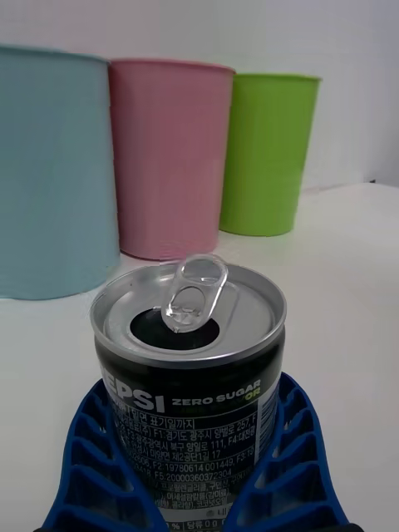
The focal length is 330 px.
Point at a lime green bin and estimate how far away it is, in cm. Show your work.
Position in the image: (269, 131)
Opposite edges: (261, 234), (277, 74)
Apparent size = √((277 − 261)² + (234 − 74)²) = 161 px
Real size ≈ 21.6 cm
Depth = focal length × real size ÷ apparent size = 330 × 21.6 ÷ 161 = 44.3 cm
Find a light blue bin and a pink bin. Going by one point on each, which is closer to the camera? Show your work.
Light blue bin: at (58, 208), depth ≈ 30.4 cm
Pink bin: at (170, 135), depth ≈ 35.4 cm
Compare the depths: 30.4 < 35.4
Closer: light blue bin
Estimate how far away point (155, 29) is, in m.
0.438
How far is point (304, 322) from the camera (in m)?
0.312
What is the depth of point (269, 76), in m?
0.408
